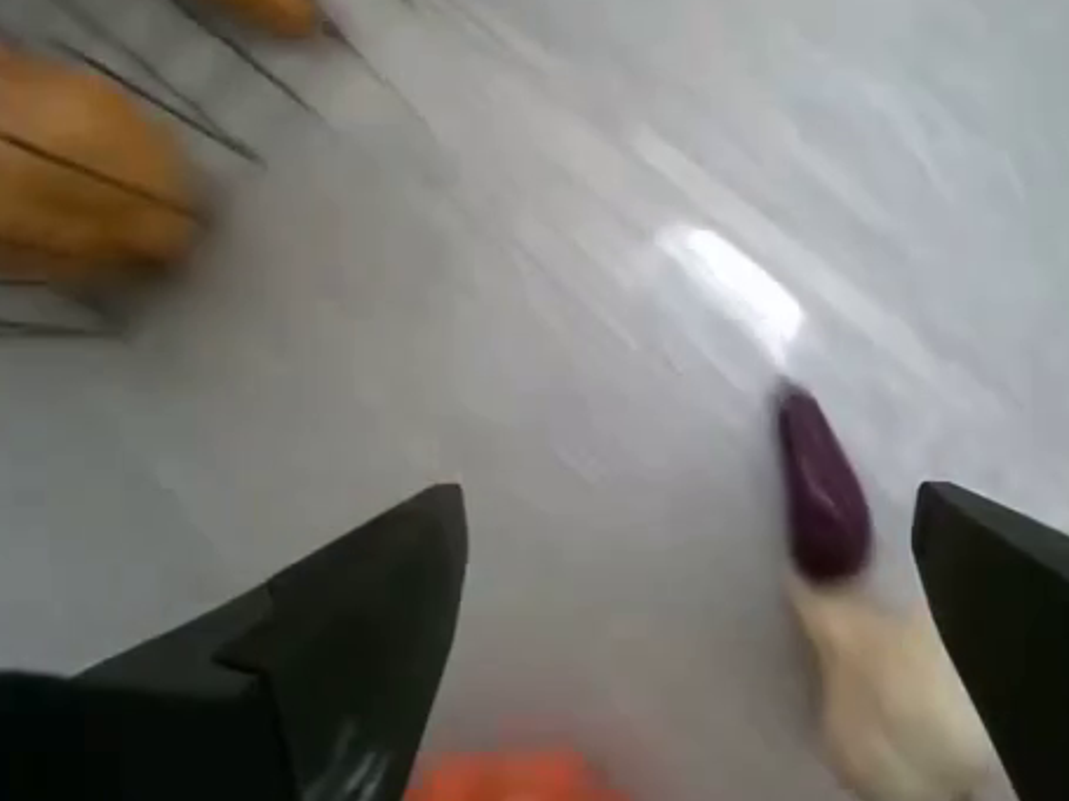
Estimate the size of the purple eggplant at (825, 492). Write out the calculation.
Real size ≈ 5.3 cm
Edge pixels: (818, 404), (834, 582)
Apparent size = √((834 - 818)² + (582 - 404)²) = 179 px
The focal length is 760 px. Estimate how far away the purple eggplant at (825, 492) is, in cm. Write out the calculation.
Depth = focal length · real size / apparent size = 760 · 5.3 / 179 = 22.5 cm
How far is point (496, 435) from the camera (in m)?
0.25
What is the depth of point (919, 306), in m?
0.24
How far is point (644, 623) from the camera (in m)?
0.24
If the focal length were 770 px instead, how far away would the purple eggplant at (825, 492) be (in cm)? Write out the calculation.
Depth = focal length · real size / apparent size = 770 · 5.3 / 179 = 22.8 cm
